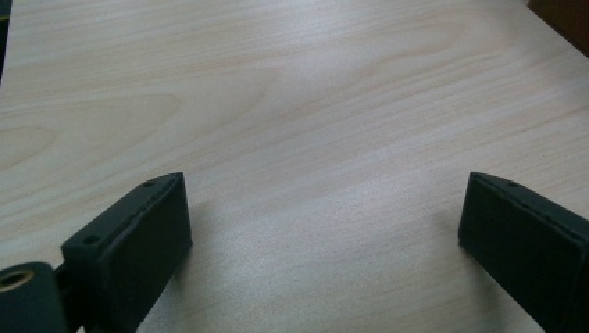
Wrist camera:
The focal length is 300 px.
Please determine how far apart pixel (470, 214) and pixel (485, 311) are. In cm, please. 3.2 centimeters or so.
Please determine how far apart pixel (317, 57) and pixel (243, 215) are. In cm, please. 8.2 centimeters or so.
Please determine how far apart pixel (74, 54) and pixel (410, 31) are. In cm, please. 16.3 centimeters or so.
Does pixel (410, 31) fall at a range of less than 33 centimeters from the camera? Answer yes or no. yes
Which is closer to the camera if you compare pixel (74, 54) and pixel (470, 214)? Pixel (470, 214) is closest.
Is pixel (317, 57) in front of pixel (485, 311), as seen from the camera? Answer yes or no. no
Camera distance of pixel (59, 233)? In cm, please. I'd say 10.2 centimeters.
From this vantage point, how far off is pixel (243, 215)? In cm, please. About 10.5 centimeters from the camera.
